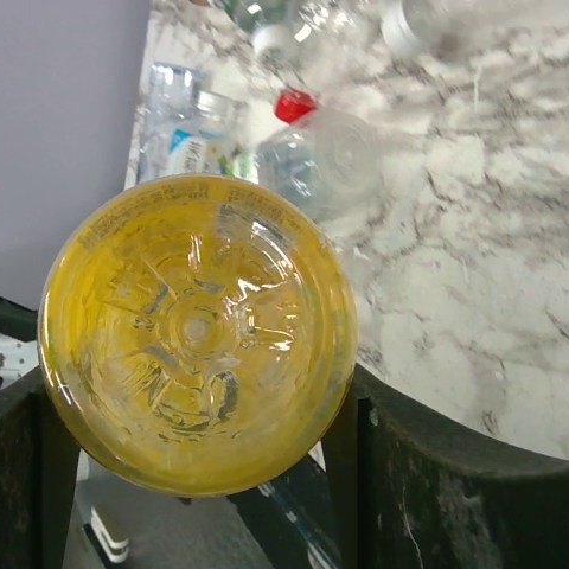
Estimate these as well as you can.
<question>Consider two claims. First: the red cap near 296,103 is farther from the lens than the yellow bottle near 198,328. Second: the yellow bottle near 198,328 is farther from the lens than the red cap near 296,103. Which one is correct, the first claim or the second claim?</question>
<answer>the first claim</answer>
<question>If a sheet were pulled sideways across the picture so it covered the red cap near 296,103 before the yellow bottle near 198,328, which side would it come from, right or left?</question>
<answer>right</answer>
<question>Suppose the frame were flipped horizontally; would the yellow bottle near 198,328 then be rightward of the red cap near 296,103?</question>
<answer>yes</answer>
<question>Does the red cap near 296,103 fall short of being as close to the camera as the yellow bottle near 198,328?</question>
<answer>yes</answer>
